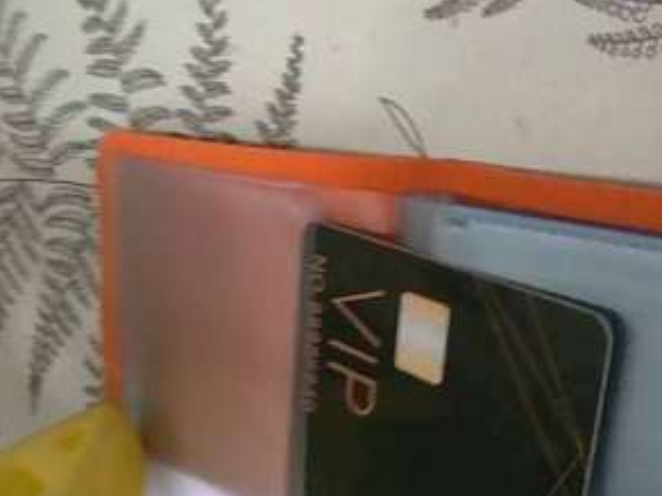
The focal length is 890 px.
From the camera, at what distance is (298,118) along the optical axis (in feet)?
0.475

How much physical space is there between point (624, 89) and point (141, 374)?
10.9cm

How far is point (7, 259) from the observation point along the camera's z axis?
8.00 inches

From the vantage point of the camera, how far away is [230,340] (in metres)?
0.156

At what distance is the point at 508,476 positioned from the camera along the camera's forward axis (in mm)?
120

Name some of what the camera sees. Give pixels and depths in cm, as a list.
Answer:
- black credit card (454, 404): 12.4 cm

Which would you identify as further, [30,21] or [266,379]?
[30,21]

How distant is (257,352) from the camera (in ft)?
0.499

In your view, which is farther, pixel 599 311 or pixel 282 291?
pixel 282 291

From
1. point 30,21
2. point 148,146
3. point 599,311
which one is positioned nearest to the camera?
point 599,311

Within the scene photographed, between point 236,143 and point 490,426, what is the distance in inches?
2.59

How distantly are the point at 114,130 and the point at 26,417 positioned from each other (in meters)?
0.074

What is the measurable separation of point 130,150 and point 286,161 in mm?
41

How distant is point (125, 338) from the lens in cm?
17.8

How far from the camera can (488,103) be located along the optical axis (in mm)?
122

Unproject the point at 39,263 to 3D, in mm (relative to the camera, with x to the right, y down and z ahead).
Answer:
(-61, 4, 196)

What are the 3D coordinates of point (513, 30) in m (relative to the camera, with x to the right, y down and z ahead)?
(0.025, -0.029, 0.119)

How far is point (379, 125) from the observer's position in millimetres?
134
